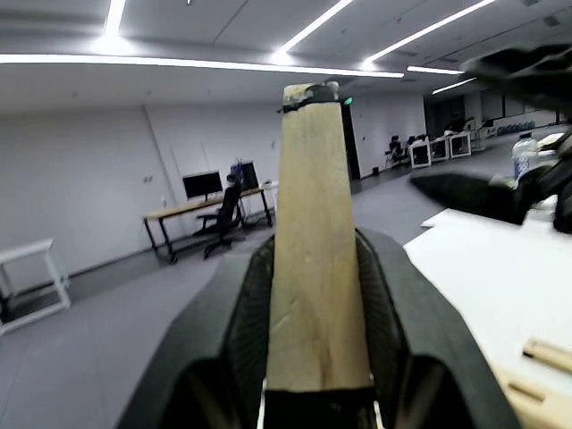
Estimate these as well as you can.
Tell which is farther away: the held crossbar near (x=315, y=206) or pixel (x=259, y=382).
The held crossbar near (x=315, y=206)

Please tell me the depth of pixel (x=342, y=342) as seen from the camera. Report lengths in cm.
7.6 centimetres

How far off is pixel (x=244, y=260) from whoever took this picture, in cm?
7.6 centimetres

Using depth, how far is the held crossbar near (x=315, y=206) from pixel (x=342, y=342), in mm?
44 millimetres

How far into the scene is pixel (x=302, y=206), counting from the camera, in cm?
9.3 centimetres

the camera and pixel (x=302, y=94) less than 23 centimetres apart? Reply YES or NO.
YES

